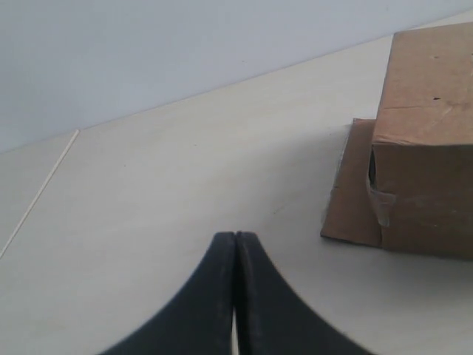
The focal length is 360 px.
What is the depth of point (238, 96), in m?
0.628
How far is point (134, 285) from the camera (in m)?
0.361
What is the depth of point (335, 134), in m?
0.454
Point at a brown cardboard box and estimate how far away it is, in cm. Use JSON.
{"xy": [421, 163], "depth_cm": 24.5}
